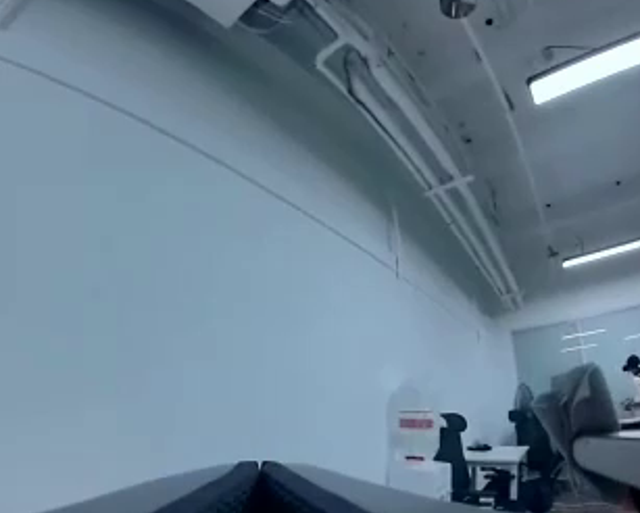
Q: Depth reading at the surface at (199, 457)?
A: 2.6 feet
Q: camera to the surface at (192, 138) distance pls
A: 4.1 feet
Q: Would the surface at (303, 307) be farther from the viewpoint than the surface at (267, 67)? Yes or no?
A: No
